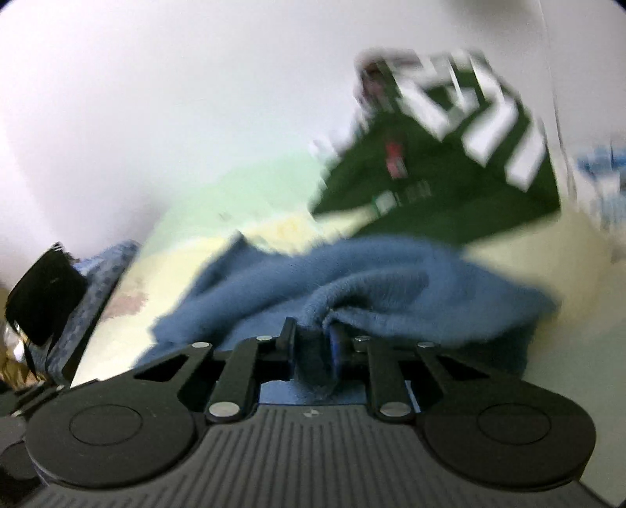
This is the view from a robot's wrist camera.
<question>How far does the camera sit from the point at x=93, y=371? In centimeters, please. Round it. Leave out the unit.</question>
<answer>31</answer>
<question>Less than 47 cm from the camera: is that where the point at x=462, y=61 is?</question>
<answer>yep</answer>
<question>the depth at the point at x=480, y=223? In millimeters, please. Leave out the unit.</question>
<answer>258</answer>
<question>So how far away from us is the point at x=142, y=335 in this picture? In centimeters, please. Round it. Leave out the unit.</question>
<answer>33</answer>
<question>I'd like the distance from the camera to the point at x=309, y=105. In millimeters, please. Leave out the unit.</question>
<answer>540</answer>
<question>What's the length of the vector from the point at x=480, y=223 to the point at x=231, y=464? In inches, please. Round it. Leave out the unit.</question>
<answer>11</answer>
